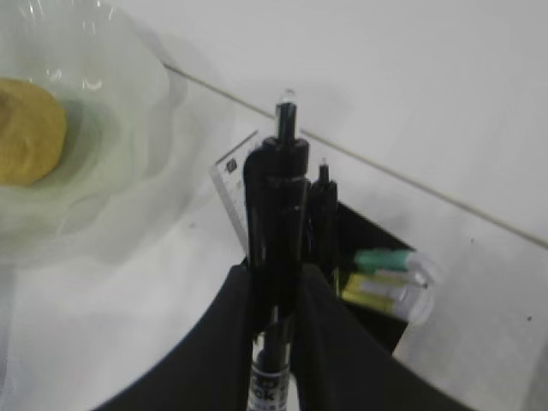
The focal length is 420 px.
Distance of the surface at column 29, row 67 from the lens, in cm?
Around 35.7 cm.
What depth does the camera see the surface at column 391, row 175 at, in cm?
Around 31.9 cm.
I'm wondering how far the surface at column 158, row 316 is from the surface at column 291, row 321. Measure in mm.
Around 193 mm.
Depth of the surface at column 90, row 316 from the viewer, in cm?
Around 28.6 cm.
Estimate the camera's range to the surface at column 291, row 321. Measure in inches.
Around 4.6 in.
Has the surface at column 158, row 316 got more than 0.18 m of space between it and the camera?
Yes.
